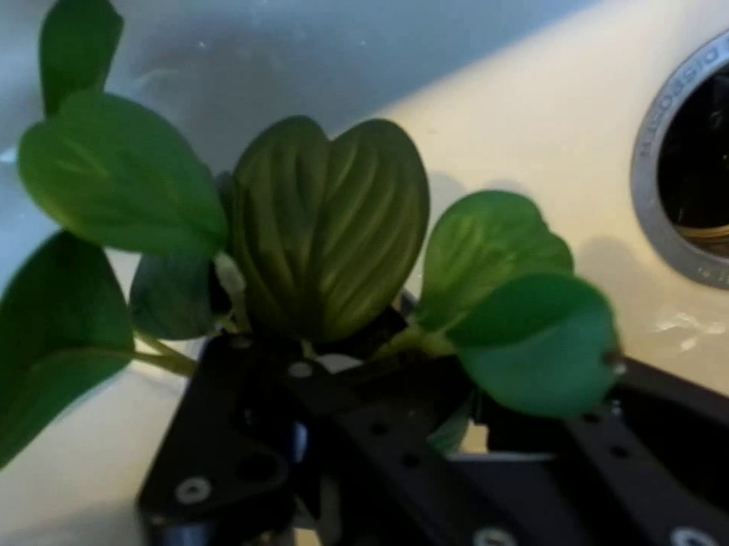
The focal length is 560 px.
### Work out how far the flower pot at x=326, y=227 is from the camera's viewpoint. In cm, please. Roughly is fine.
14cm

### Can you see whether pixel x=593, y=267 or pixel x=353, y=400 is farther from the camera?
Pixel x=593, y=267

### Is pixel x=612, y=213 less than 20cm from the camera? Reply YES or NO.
NO

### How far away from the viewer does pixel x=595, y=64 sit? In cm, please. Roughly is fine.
22cm

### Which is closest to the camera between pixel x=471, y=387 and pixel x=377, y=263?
Pixel x=471, y=387

